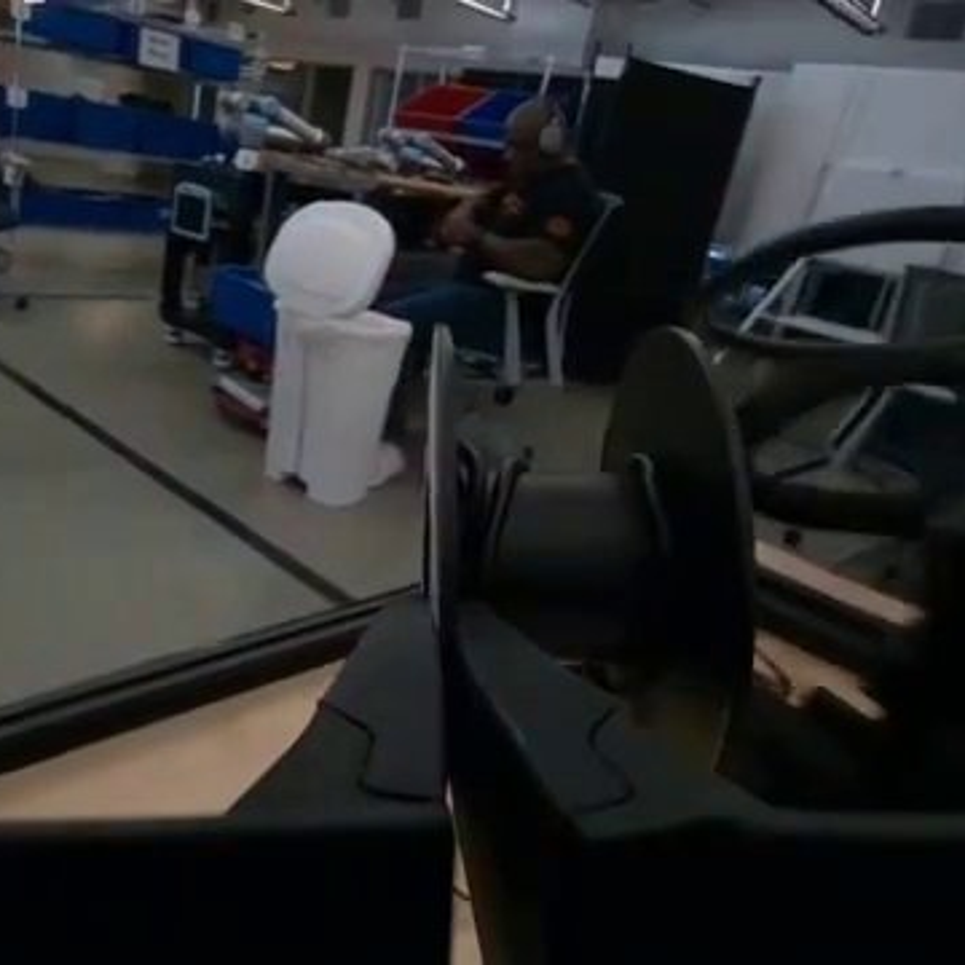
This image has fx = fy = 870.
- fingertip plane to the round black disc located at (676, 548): 1 inch
